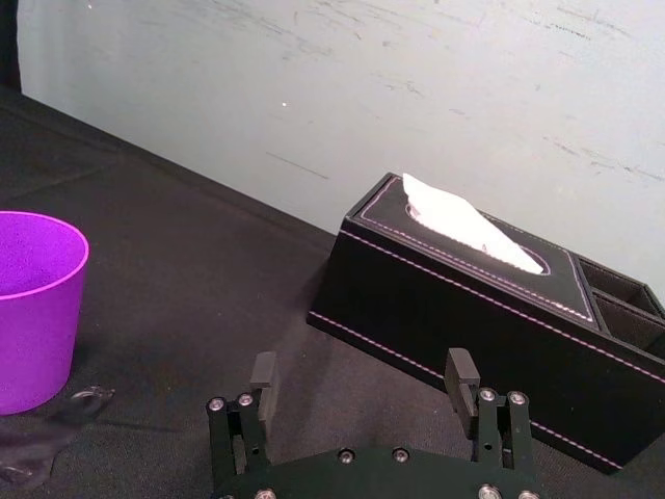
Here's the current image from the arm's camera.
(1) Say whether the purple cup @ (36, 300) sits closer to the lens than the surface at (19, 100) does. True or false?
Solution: true
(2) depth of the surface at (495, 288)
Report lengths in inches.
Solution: 9.8 inches
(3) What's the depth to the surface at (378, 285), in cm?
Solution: 27.8 centimetres
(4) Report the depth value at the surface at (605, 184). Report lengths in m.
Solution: 0.558 metres
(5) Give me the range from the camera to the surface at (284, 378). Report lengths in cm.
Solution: 26.3 centimetres
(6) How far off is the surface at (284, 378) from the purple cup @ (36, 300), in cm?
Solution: 14.7 centimetres
